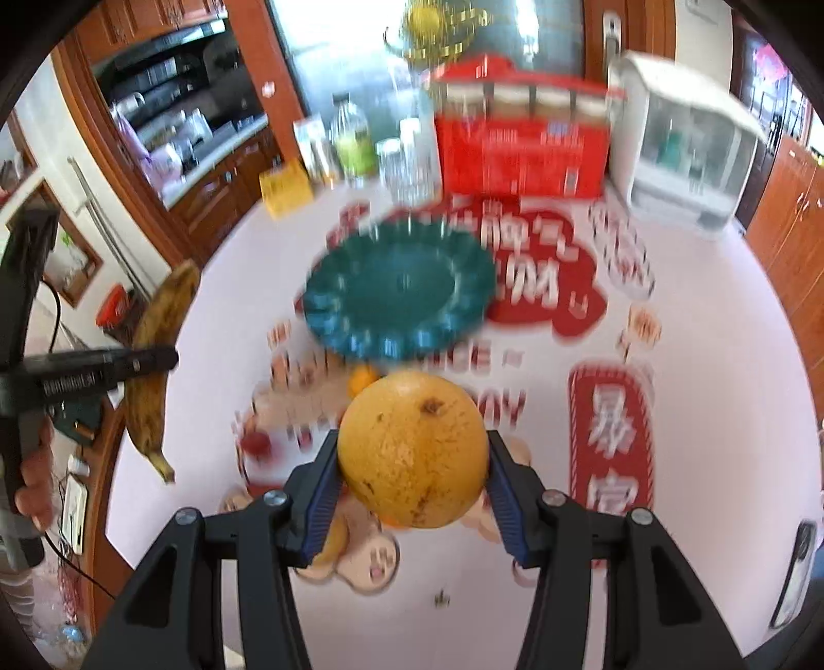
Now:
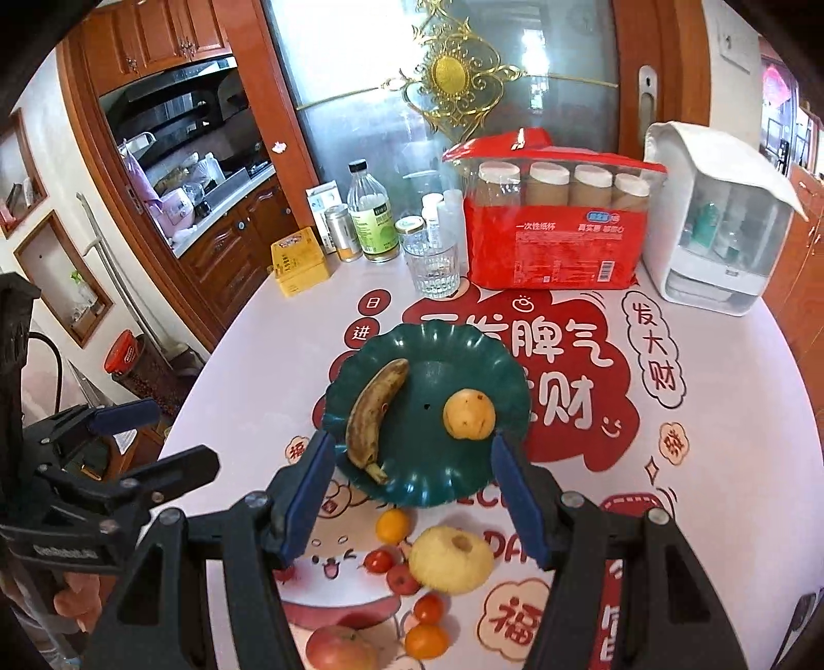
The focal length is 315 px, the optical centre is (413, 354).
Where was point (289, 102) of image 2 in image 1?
[278, 50]
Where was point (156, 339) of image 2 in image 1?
[145, 291]
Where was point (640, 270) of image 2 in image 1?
[608, 187]
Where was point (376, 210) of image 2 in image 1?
[357, 136]
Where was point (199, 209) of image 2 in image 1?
[187, 164]
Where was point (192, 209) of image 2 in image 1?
[180, 164]
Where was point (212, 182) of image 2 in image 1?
[200, 138]
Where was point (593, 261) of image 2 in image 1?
[557, 170]
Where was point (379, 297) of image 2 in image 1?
[359, 208]
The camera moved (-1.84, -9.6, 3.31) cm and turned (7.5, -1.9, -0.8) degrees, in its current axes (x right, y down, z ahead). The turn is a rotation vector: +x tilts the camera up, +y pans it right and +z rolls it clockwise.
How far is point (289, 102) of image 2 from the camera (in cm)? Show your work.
In image 1: (278, 50)
Lens distortion: too large to triangulate
Depth by eye ~ 42.7 cm
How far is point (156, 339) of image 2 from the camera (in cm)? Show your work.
In image 1: (145, 291)
Lens distortion: too large to triangulate
Depth by eye ~ 113.2 cm
